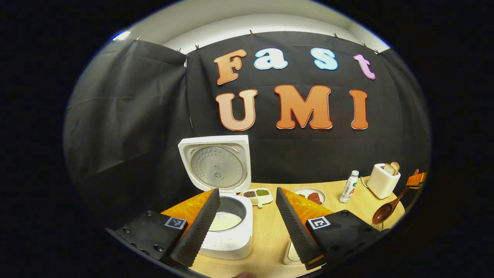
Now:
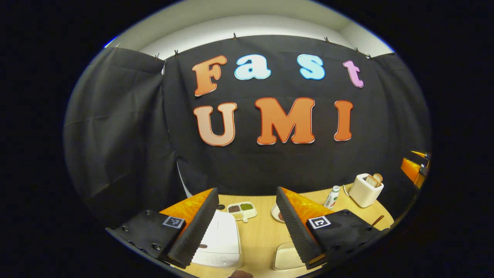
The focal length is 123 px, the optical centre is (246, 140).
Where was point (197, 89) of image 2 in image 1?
[219, 78]
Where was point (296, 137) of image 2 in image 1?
[314, 122]
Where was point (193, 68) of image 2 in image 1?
[215, 60]
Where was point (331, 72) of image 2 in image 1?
[343, 64]
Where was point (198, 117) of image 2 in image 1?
[220, 103]
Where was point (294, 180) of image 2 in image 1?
[313, 167]
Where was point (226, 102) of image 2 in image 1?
[247, 89]
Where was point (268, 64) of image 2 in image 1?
[284, 56]
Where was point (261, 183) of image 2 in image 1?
[278, 170]
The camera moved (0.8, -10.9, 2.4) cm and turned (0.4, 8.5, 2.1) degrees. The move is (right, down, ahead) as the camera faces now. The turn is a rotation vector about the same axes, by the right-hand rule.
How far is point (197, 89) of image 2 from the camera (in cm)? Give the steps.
Match in image 1: (219, 78)
Lens distortion: too large to triangulate
Estimated depth ≈ 78.8 cm
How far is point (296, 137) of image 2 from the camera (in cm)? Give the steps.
Match in image 1: (314, 122)
Lens distortion: too large to triangulate
Estimated depth ≈ 68.4 cm
